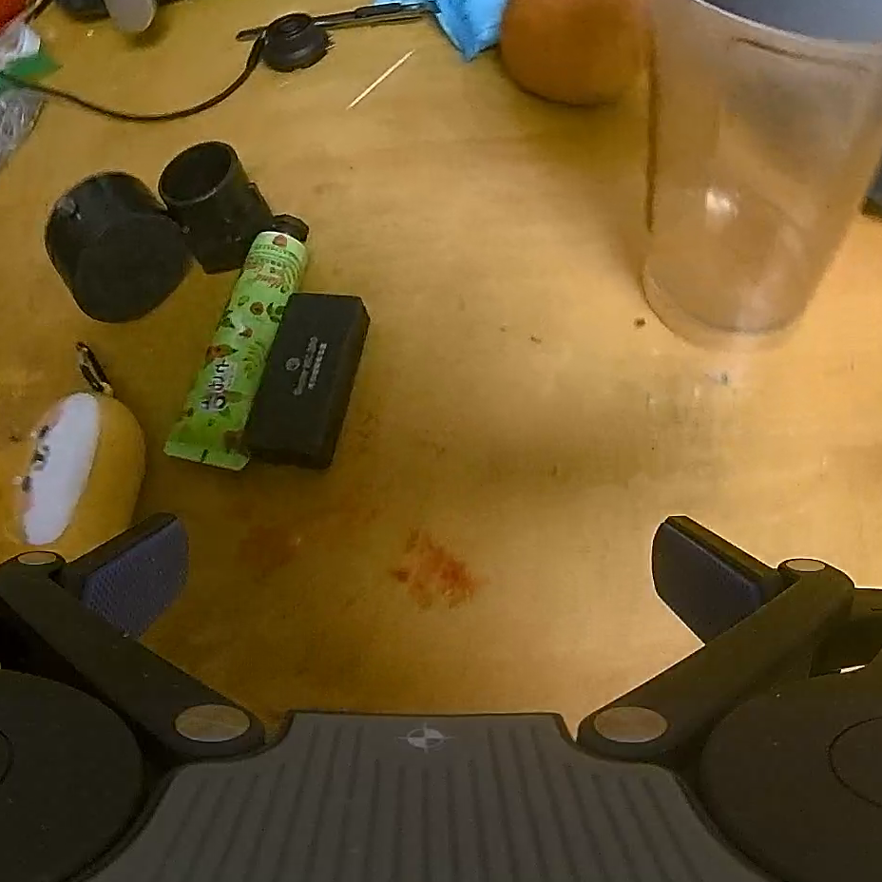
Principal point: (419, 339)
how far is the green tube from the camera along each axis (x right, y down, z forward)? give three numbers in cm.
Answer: -7.2, -0.4, 27.5
